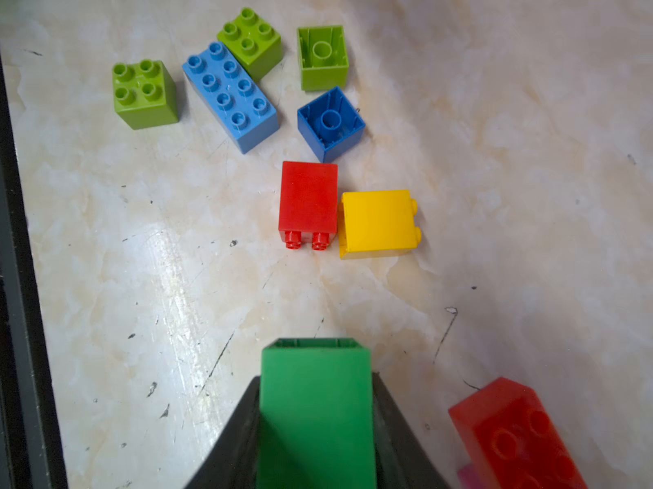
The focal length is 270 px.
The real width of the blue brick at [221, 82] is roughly 3.1 centimeters.
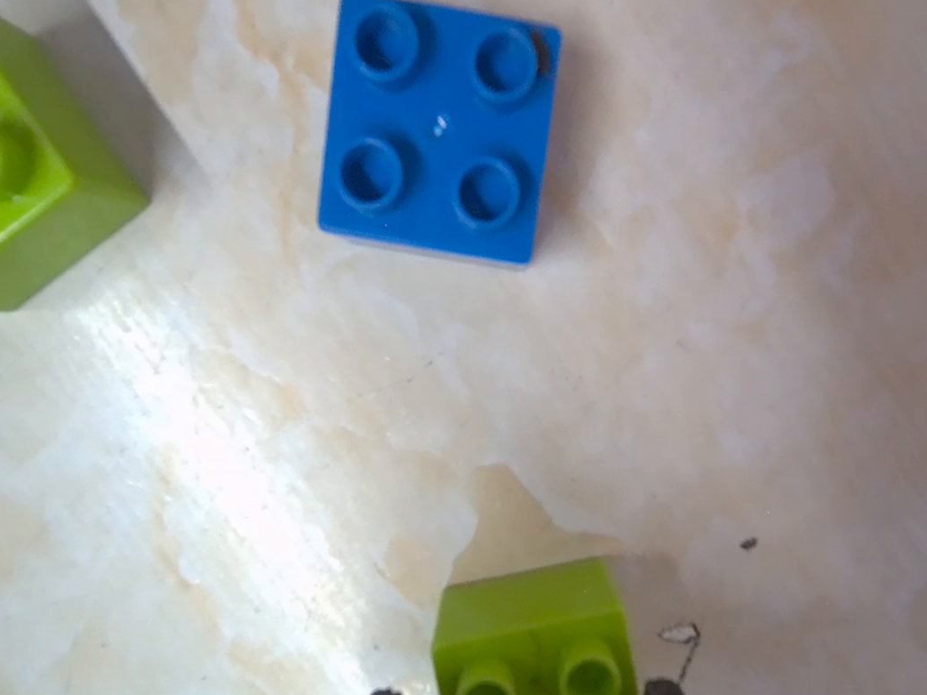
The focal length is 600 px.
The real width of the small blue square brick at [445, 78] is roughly 3.1 centimeters.
